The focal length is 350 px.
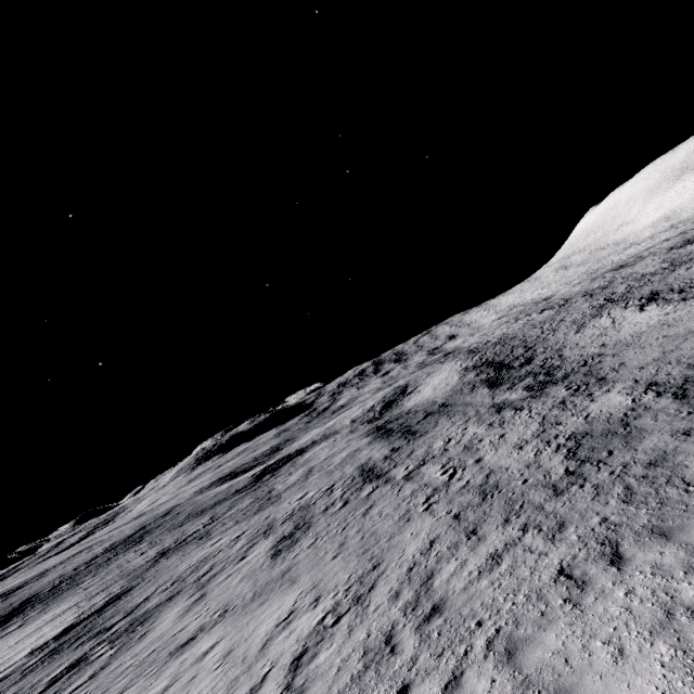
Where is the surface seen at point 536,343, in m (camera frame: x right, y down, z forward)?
(25.82, -0.52, 47.34)

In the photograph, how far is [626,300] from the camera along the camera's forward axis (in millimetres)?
45000

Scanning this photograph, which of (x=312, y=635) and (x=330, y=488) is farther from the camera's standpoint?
(x=330, y=488)

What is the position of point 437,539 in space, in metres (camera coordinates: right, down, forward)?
(3.16, 6.72, 12.11)

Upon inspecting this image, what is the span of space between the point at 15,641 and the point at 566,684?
137ft

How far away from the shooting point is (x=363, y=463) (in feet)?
99.3

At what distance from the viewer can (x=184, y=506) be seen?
5328cm

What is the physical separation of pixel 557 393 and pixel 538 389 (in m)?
3.71

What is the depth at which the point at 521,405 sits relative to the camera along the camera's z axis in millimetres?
25250

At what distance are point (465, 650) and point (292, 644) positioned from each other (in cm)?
588

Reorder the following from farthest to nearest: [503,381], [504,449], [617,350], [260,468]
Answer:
[260,468], [503,381], [617,350], [504,449]

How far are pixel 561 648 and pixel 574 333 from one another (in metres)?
45.5

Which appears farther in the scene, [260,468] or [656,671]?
[260,468]

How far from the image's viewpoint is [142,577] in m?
28.7

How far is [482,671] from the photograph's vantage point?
605 cm

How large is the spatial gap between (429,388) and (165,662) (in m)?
46.6

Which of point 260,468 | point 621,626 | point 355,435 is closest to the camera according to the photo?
point 621,626

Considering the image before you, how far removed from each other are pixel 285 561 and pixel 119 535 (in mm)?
52752

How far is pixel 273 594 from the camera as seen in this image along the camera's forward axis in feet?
47.6

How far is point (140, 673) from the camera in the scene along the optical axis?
13414 millimetres

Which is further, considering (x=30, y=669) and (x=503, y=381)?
(x=503, y=381)

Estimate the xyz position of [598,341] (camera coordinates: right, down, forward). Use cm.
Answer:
(2537, -60, 3506)

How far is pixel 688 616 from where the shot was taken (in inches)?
204
